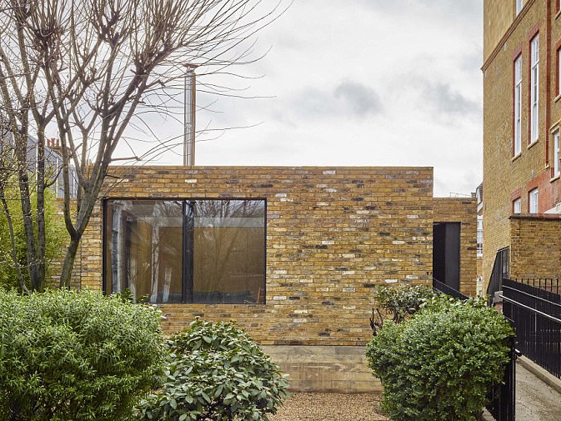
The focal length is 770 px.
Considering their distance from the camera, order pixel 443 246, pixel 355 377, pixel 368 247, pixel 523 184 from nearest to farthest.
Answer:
pixel 355 377, pixel 368 247, pixel 523 184, pixel 443 246

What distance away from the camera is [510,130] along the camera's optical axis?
77.1ft

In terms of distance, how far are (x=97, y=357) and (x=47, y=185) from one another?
263cm

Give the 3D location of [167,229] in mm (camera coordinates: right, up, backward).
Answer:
(-2438, -412, -16525)

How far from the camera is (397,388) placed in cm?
905

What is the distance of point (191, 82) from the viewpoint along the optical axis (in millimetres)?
10705

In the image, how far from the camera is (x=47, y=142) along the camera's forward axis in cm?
909

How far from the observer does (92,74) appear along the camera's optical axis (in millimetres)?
7853

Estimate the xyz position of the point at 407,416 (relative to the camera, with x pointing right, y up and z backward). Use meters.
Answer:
(1.48, -2.41, -9.04)

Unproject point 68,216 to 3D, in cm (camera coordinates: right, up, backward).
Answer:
(-223, -6, -806)

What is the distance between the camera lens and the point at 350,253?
15.9m

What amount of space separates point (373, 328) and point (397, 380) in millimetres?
4774

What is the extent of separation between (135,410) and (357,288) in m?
8.57

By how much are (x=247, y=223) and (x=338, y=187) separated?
207cm

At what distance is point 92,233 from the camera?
637 inches

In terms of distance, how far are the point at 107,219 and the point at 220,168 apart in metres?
2.68

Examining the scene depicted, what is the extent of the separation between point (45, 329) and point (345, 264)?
10.4m

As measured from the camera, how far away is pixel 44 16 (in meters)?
7.54

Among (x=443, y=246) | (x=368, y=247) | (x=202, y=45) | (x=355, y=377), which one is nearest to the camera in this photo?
(x=202, y=45)

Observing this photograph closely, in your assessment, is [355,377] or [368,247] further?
[368,247]

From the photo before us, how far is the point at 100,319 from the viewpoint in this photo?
251 inches

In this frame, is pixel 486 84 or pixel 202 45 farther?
pixel 486 84

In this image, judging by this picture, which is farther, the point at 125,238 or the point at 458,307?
the point at 125,238
